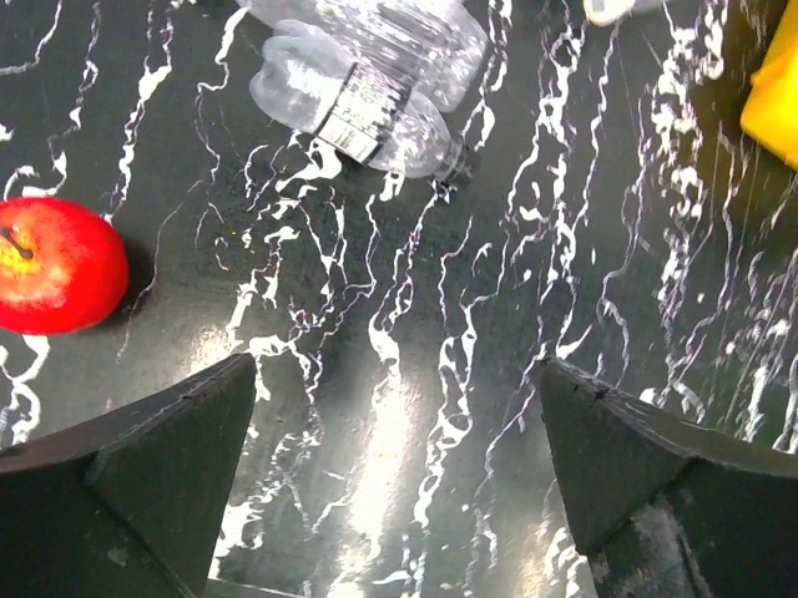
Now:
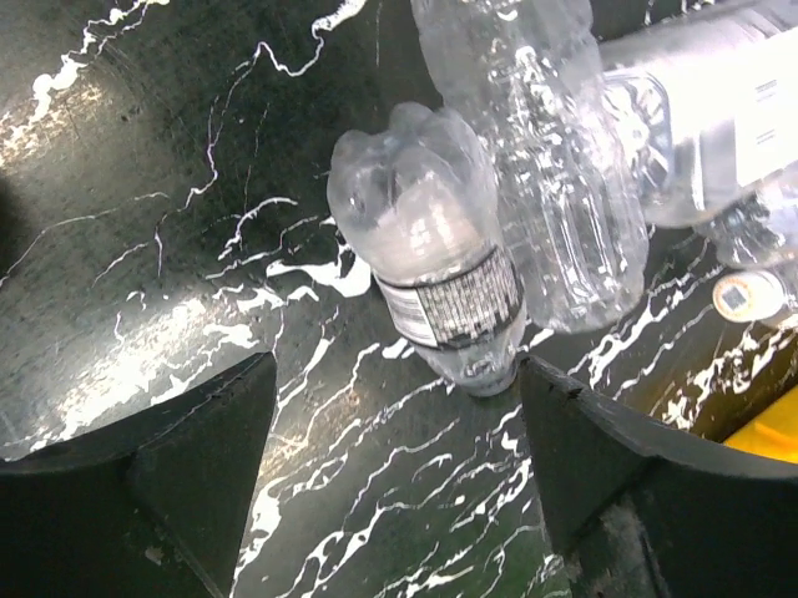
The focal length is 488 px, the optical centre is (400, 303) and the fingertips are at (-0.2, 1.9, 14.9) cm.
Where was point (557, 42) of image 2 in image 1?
out of view
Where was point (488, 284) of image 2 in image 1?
[367, 83]
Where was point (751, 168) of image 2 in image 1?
out of view
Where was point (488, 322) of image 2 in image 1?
[386, 103]
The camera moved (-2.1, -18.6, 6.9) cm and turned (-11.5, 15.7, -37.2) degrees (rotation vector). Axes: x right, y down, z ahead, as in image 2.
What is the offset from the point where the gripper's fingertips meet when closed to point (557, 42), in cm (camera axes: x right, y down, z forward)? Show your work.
In image 1: out of view, so can't triangulate
Depth by eye ≈ 17.7 cm
Right of the camera ≈ 5.8 cm
Down from the camera ≈ -9.6 cm
Offset = (right, down, depth) - fingertips = (5.8, -9.6, 17.7) - (-0.2, 1.9, 14.9) = (6.0, -11.5, 2.8) cm
Would closing now pinch that exact spot? no
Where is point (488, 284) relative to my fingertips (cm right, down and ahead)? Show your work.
In image 1: (367, 83)
Lens distortion: small
Without the rotation = (367, 83) rotated by (11.5, -15.7, 37.2) degrees = (422, -62)
Disparity in y = -62 - 284 = -346 px
Pixels from centre = -62 - 303 = -365 px
Depth = (focal length * move down - pixels from centre * move ahead) / disparity = (488 * (-18.6) - (-365) * 6.9) / (-346) = (-9076.8 - (-2518.5)) / (-346) = -6558.3 / (-346) = 19.0 cm
Right of the camera = (x - centre x) * depth / focal length = (488 - 400) * 19.0 / 488 = 3.4 cm
Down from the camera = (y - centre y) * depth / focal length = (284 - 303) * 19.0 / 488 = -0.7 cm
Offset = (right, down, depth) - fingertips = (3.4, -0.7, 19.0) - (-0.2, 1.9, 14.9) = (3.6, -2.6, 4.1) cm
Would closing now pinch that exact spot? no
